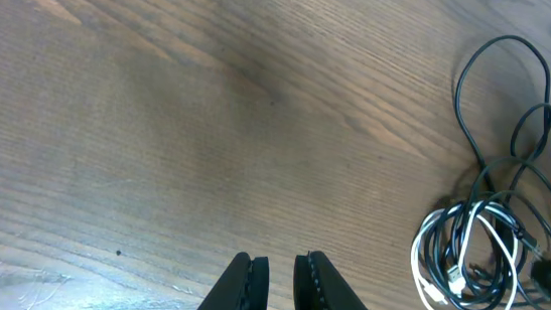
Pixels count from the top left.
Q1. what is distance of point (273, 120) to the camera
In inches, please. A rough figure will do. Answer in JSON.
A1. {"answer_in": 12}

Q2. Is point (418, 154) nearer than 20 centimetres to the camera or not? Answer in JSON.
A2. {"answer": false}

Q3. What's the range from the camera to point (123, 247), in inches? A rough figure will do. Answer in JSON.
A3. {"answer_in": 9}

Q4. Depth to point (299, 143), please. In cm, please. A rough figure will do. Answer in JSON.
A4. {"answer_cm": 30}

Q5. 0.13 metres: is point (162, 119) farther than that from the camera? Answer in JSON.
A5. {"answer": true}

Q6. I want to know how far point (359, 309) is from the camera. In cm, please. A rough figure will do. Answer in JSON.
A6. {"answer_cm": 6}

